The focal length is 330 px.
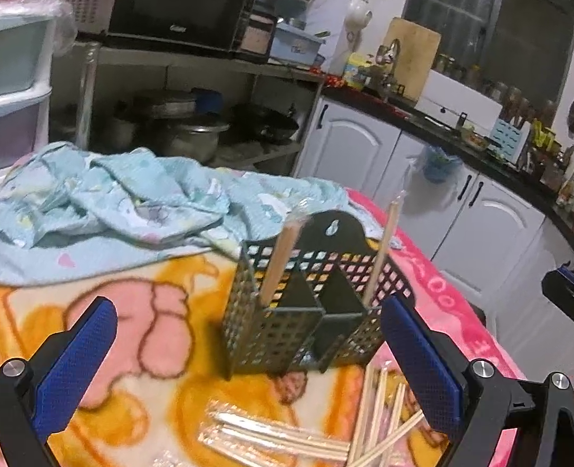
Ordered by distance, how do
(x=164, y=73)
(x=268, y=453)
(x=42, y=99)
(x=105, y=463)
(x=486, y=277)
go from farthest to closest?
1. (x=486, y=277)
2. (x=164, y=73)
3. (x=42, y=99)
4. (x=268, y=453)
5. (x=105, y=463)

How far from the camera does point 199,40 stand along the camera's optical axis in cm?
67.4

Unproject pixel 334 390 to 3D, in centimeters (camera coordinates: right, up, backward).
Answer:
(5.6, -17.1, -32.4)

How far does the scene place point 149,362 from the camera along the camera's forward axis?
276mm

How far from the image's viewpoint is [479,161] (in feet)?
4.034

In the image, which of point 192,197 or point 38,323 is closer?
point 38,323

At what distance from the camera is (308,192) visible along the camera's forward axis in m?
0.707

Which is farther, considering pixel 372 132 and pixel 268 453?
pixel 372 132

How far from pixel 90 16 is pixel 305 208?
60.1 cm

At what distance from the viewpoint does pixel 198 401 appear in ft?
0.862

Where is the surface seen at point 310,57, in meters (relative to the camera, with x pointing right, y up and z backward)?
(0.126, 0.782, -1.312)

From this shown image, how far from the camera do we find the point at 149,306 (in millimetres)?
330

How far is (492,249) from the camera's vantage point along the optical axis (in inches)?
51.85

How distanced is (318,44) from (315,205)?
1045 mm

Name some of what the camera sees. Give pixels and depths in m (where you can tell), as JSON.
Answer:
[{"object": "pink cartoon blanket", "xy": [139, 352], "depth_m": 0.280}, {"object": "crumpled light-blue cloth", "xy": [118, 205], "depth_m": 0.408}, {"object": "dark perforated utensil holder", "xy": [300, 299]}]

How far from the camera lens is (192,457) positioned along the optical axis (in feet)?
0.708

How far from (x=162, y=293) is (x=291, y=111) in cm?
137.9

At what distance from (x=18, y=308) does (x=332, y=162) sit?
147.1 cm
